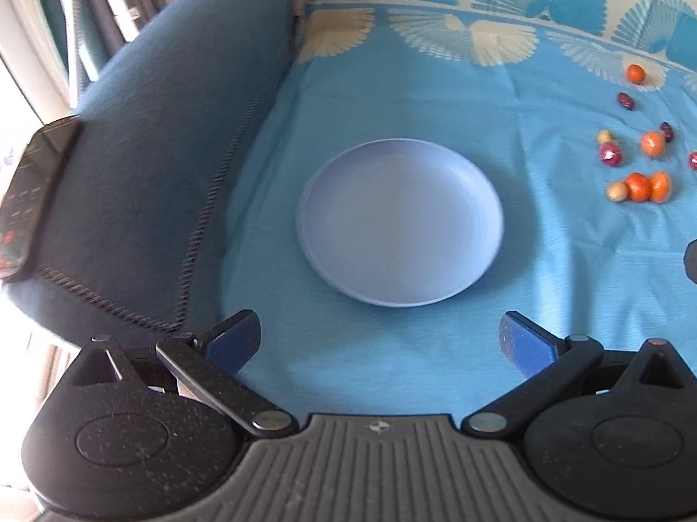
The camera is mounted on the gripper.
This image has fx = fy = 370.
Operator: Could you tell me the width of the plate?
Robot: 0.201m
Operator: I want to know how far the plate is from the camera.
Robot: 0.375m.
